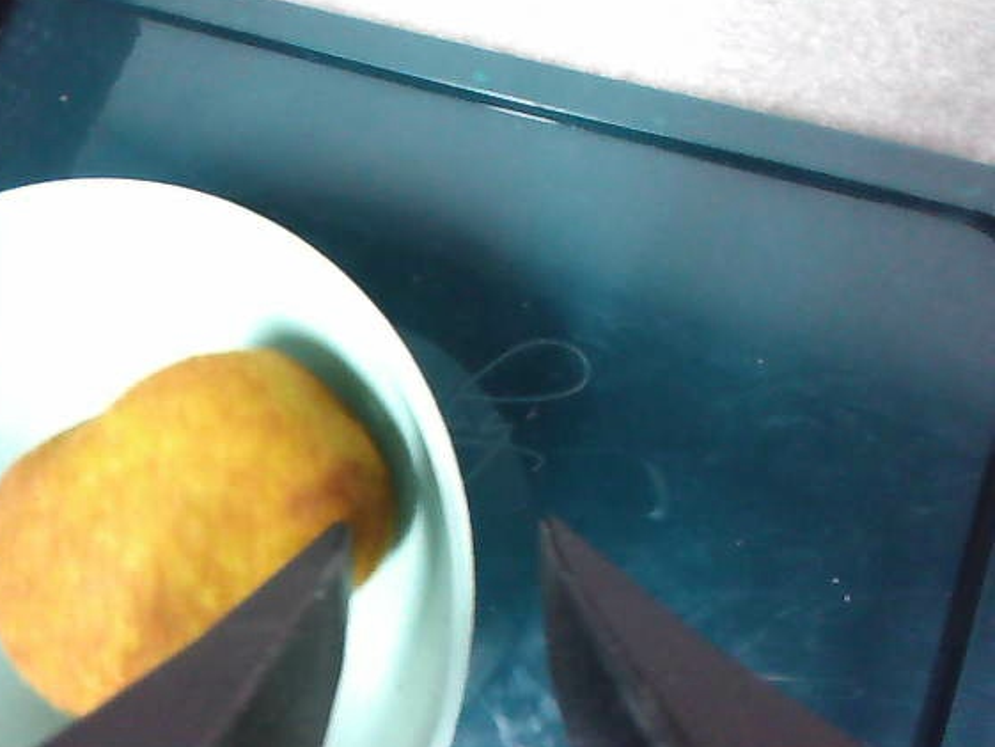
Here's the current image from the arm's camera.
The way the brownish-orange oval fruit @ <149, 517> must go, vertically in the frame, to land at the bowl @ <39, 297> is up.
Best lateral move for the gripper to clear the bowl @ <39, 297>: right.
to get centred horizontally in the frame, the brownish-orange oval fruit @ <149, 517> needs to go right.
